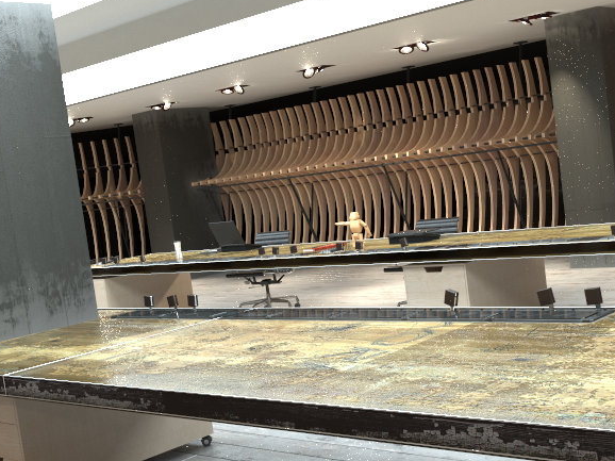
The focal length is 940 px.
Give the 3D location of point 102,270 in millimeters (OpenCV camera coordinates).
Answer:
(-2251, 446, 10406)

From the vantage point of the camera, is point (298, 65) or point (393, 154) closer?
point (298, 65)

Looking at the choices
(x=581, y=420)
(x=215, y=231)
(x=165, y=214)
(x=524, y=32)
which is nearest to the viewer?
(x=581, y=420)

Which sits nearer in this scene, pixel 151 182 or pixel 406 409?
pixel 406 409

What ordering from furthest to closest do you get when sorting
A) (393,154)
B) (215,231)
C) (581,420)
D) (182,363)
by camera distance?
(393,154), (215,231), (182,363), (581,420)

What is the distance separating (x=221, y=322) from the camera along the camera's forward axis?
15.2ft

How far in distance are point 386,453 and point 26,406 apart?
1.73m

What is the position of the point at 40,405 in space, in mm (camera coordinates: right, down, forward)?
(-1253, 821, 4438)

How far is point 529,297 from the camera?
24.4ft

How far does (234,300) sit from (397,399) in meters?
9.14

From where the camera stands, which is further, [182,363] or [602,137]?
[602,137]

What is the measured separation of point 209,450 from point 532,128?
320 inches

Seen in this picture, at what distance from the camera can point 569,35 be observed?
10.2 metres

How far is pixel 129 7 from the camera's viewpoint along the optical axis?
6.91 m

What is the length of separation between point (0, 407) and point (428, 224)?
5.10 meters

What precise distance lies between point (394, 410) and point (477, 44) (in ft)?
33.1

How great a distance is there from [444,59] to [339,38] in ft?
12.1

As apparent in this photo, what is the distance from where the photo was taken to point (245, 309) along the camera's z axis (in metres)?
4.98

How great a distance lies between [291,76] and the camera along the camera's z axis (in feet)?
42.2

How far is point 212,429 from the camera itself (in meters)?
5.18

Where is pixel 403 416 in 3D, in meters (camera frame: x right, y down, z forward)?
(0.25, 0.49, 2.45)

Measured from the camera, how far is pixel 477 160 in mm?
12722

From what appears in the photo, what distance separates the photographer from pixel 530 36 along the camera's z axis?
11.9 m
